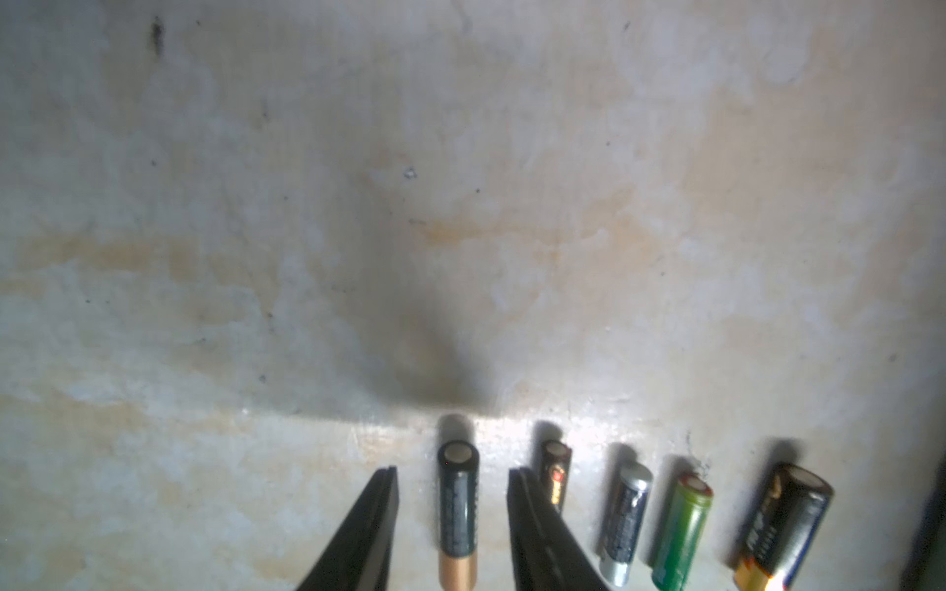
What lateral and vertical jog brings the TCP onto the line toward the black-and-copper battery at (457, 511)?
Left: 1 mm, down: 16 mm.
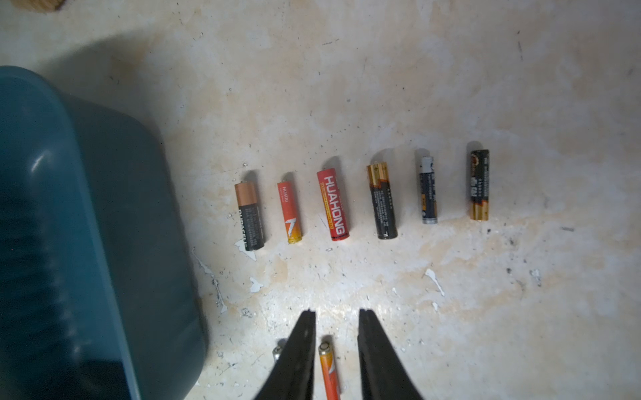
What lateral and vertical jog brings the TCP onto the line toward the orange battery at (328, 370)?
Left: 4 mm, down: 95 mm.
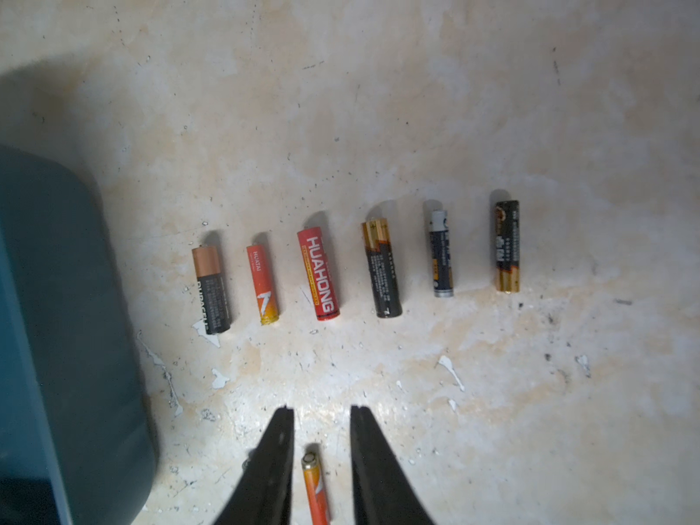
What lateral and vertical jog brings the TCP onto the line toward the orange battery at (315, 486)?
Left: 1 mm, down: 96 mm.
